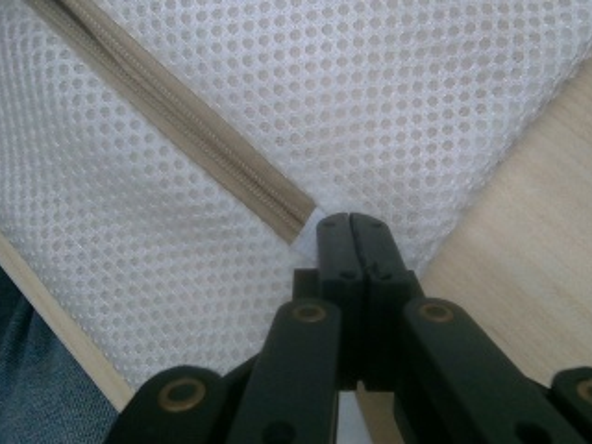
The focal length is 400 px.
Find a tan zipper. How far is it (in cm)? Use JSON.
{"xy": [167, 102], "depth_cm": 12.0}
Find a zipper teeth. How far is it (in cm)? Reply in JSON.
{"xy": [283, 208], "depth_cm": 10.9}
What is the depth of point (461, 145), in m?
0.105
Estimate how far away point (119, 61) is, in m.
0.122
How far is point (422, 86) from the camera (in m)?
0.105
